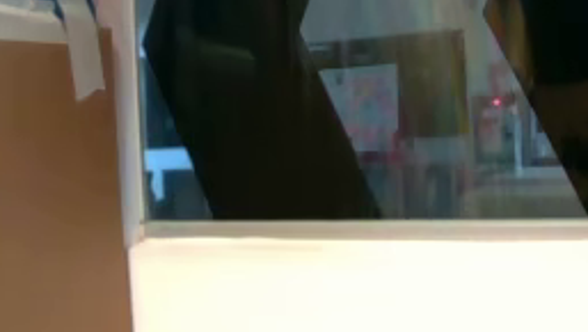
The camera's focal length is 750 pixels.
[request] How far off is the surface at <358, 56> from the surface at <529, 53>? Report lengths in inches.
[reply] ~7.2 inches
[request] What's the depth of the surface at <152, 127> in this frame? Report lengths in inches.
[reply] ~36.0 inches
[request] Figure out whether the surface at <467, 287> or the surface at <191, 294> is nearer the camera.
[reply] the surface at <467, 287>
[request] Where along the depth axis is the surface at <330, 138>, counting from the camera? Report lengths in inches.
[reply] ~32.6 inches
